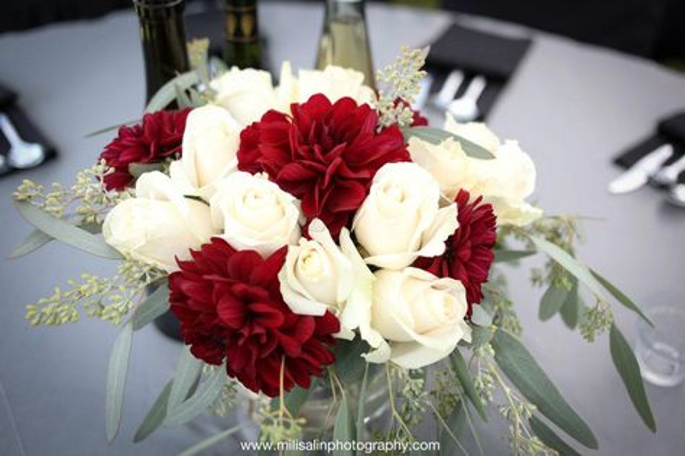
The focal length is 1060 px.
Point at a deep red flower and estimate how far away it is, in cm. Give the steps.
Position in the image: (247, 319)
Opposite edges: (178, 261), (320, 375)
Size in pixels = √((320 - 178)² + (375 - 261)²) = 182 px
Real size ≈ 11.5 cm
Distance from the camera = focal length × real size / size in pixels = 1060 × 11.5 / 182 = 67.0 cm
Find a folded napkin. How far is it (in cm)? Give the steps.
Position in the image: (476, 59)
Opposite edges: (428, 55), (518, 65)
Size in pixels = √((518 - 428)² + (65 - 55)²) = 91 px
Real size ≈ 11.2 cm
Distance from the camera = focal length × real size / size in pixels = 1060 × 11.2 / 91 = 130.5 cm
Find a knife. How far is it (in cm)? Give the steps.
Position in the image: (640, 171)
Opposite edges: (612, 192), (672, 146)
Size in pixels = √((672 - 612)² + (192 - 146)²) = 76 px
Real size ≈ 8.3 cm
Distance from the camera = focal length × real size / size in pixels = 1060 × 8.3 / 76 = 115.8 cm
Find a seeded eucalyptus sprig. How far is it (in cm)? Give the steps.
Position in the image: (401, 87)
Opposite edges: (383, 127), (414, 49)
Size in pixels = √((414 - 383)² + (127 - 49)²) = 84 px
Real size ≈ 6.0 cm
Distance from the camera = focal length × real size / size in pixels = 1060 × 6.0 / 84 = 75.7 cm
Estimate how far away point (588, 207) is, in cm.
112.8
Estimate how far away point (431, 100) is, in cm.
125.1
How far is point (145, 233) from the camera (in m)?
0.694
